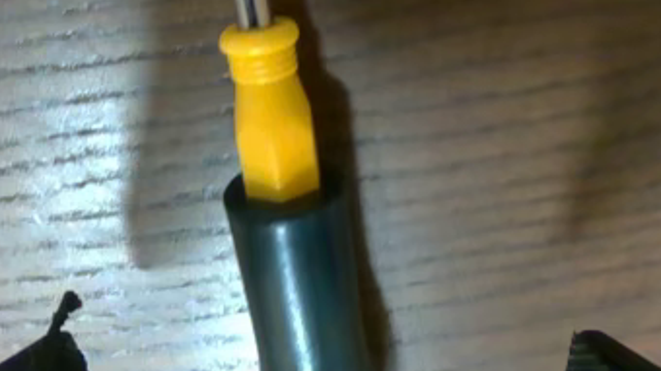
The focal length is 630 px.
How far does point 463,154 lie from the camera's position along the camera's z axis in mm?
102

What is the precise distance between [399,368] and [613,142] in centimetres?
5.8

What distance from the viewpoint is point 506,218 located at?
0.11m

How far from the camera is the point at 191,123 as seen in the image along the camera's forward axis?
3.88 inches

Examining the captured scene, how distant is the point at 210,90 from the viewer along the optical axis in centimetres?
9.6

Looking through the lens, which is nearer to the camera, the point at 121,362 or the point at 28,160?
the point at 28,160

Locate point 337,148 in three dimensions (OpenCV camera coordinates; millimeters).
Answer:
(1, -6, 101)

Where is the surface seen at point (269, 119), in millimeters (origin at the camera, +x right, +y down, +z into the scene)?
(-8, -9, 84)

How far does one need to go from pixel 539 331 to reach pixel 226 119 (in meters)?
0.07

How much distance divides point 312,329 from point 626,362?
0.04 m

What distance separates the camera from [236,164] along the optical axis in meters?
0.10

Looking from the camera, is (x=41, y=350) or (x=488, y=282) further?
(x=488, y=282)

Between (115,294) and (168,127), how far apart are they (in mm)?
36

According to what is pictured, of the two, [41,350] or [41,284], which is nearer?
[41,350]

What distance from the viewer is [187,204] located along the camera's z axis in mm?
106

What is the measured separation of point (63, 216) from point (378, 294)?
0.06 m

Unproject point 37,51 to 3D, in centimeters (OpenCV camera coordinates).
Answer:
(-4.3, -2.0, 9.2)

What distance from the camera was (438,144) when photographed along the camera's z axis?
101 mm

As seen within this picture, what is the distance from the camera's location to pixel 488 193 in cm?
10.5

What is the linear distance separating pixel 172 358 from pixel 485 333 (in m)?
0.06

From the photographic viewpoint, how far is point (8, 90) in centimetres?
9.5
